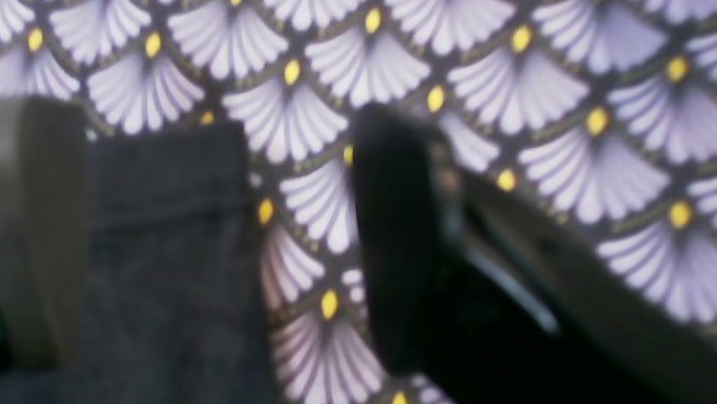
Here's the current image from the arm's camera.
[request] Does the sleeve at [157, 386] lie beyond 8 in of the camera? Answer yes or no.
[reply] no
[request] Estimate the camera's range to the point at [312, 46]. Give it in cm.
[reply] I'd estimate 17.4 cm.
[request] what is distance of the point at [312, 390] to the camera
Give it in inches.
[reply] 5.9 in or so.
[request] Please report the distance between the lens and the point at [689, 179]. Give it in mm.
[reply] That's 171 mm.
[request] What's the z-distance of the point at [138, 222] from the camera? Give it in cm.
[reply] I'd estimate 15.7 cm.
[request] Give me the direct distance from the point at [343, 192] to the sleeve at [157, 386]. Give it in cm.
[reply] ~6.5 cm
